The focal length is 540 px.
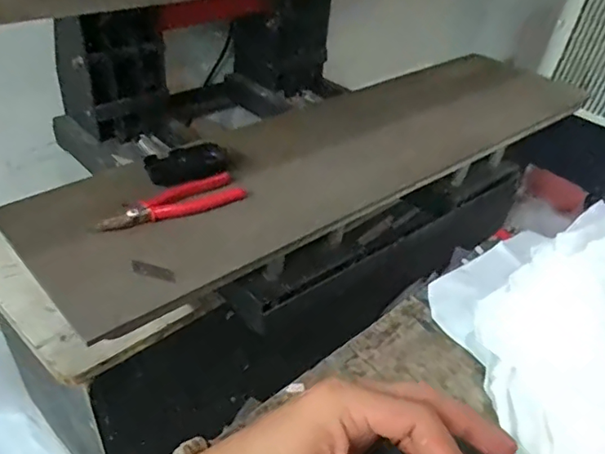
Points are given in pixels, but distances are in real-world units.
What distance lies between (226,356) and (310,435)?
1.623 feet

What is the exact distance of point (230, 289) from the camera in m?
0.703

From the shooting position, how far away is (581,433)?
574 millimetres

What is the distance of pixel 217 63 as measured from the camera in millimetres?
1206

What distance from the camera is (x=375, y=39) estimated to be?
166.1 centimetres

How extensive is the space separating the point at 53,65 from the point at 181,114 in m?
0.342

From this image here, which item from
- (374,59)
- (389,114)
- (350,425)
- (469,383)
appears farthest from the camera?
(374,59)

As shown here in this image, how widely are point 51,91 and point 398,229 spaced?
0.637 meters

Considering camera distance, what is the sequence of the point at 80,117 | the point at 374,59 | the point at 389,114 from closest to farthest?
the point at 389,114, the point at 80,117, the point at 374,59

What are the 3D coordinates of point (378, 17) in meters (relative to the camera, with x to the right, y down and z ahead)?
(0.206, -0.575, 1.595)

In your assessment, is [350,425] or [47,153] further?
[47,153]

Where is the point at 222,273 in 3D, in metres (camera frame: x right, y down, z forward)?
(-0.085, 0.051, 0.561)

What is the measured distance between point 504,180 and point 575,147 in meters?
0.584

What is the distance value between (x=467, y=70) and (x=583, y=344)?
640 mm

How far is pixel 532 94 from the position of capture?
1035 mm

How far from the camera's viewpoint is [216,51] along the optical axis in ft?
3.847

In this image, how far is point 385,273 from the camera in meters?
0.823

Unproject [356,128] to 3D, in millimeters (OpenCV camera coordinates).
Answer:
(76, -139, 805)

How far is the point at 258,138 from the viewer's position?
0.803m

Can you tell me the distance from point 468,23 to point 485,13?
61 millimetres

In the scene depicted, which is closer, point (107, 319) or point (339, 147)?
point (107, 319)

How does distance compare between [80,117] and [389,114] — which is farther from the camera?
[80,117]

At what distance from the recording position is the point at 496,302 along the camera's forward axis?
2.338ft
